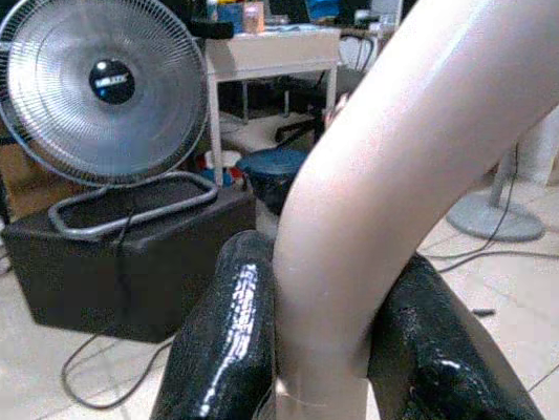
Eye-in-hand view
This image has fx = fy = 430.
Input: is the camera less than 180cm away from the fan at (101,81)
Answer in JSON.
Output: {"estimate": true}
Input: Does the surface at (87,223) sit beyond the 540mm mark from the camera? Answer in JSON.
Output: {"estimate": true}
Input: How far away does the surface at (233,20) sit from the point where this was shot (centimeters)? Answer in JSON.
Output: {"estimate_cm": 122.6}
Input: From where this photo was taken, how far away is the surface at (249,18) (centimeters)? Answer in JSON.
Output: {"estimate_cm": 123.2}
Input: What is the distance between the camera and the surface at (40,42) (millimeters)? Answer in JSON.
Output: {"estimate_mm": 832}
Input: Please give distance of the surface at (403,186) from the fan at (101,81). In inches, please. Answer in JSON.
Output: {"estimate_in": 36.2}
